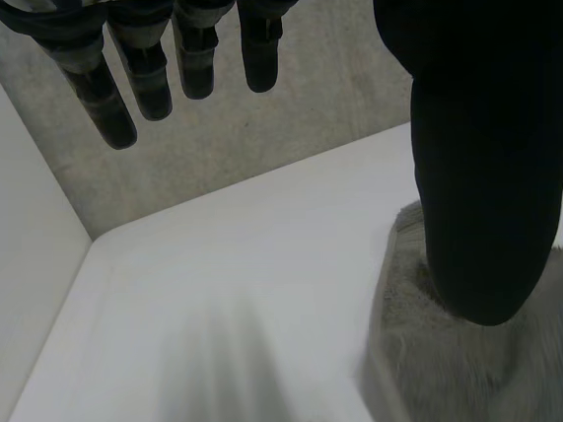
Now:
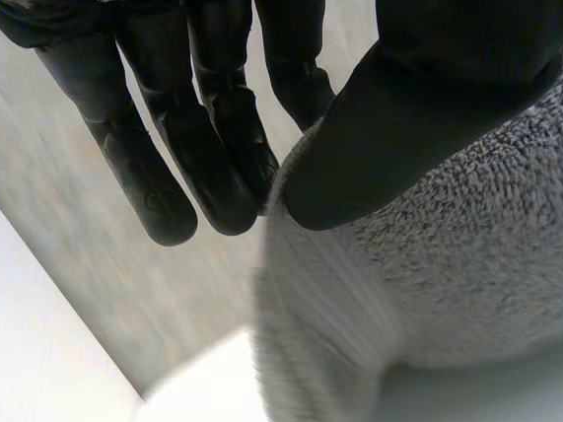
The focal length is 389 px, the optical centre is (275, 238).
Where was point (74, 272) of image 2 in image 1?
[35, 99]
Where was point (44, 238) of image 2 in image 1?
[4, 51]
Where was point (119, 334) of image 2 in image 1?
[77, 175]
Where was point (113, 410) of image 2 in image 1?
[66, 242]
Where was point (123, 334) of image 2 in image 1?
[81, 175]
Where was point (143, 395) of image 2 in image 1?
[93, 237]
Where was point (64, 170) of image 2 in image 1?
out of view
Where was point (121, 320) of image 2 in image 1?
[80, 161]
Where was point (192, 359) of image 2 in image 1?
[146, 214]
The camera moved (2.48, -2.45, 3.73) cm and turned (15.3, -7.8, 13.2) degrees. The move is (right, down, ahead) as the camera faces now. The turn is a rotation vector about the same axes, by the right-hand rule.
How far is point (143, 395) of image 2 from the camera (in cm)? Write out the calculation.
In image 1: (93, 237)
Lens distortion: small
Corrected for the turn = (93, 237) rotated by (-15.3, 7.8, -13.2) degrees = (163, 376)
Disparity in x = 163 - 143 = 20 px
Pixels from centre = 163 - 275 = -112 px
Depth = (focal length * move right - pixels from centre * move ahead) / disparity = (389 * 2.48 - (-112) * 3.73) / 20 = (964.72 - (-417.76)) / 20 = 1382.48 / 20 = 69.1 cm
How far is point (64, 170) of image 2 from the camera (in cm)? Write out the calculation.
In image 1: out of view, so can't triangulate
Depth ≈ 65.5 cm
